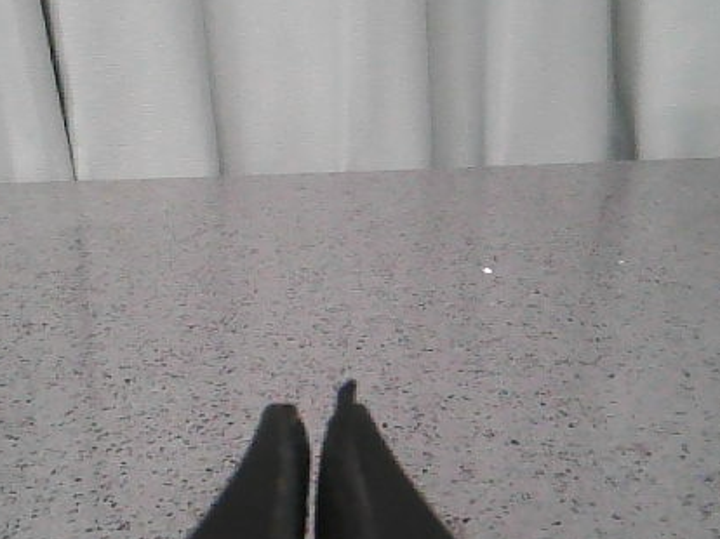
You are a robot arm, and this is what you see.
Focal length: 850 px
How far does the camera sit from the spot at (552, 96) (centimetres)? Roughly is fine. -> 64 centimetres
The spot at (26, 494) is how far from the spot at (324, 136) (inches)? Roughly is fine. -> 16 inches
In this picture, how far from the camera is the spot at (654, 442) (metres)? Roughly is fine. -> 0.31 metres
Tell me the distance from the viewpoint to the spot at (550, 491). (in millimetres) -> 286 millimetres
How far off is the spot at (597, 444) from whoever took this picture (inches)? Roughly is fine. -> 12 inches
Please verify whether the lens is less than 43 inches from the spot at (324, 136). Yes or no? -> yes
